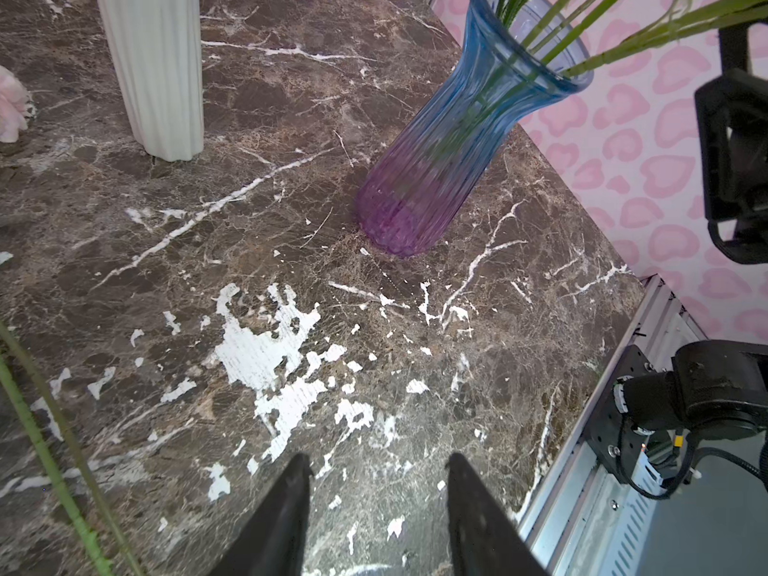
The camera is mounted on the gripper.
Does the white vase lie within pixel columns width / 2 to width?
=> no
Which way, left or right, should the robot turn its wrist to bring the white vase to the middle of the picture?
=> left
